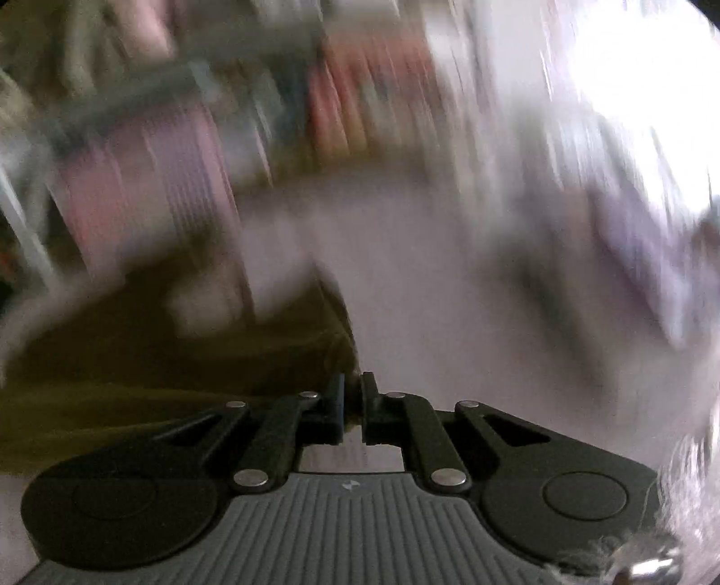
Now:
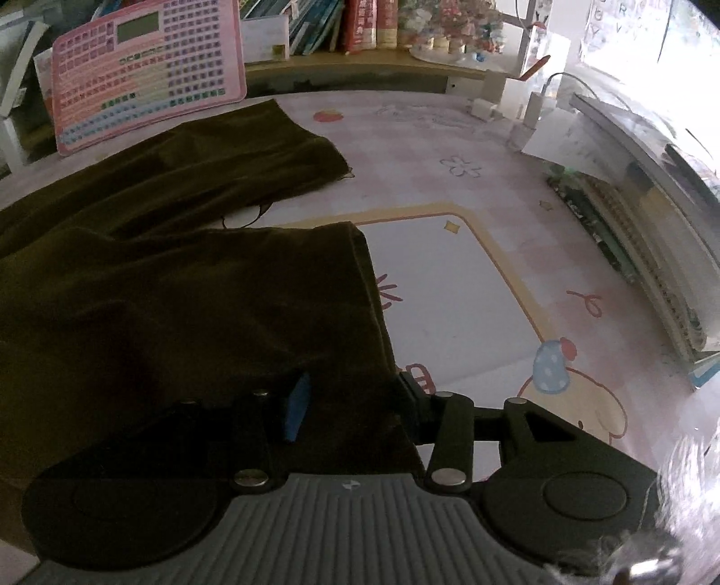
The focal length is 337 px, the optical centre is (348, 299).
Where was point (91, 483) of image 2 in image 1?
on the gripper
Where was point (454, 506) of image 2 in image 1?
on the gripper
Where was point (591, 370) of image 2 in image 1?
hidden
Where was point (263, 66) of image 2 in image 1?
[245, 186]
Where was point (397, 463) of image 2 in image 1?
hidden
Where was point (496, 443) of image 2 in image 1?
hidden
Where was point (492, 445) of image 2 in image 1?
hidden
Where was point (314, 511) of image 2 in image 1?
on the gripper
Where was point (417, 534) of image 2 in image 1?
on the gripper
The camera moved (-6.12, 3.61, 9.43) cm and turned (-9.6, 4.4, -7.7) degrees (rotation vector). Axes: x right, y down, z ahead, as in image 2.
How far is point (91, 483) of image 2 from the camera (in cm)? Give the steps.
Same point in image 1: it moves with the camera, so can't triangulate
Estimated depth ≈ 4.4 cm
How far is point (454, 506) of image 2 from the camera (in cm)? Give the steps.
Same point in image 1: it moves with the camera, so can't triangulate
Estimated depth ≈ 4.8 cm
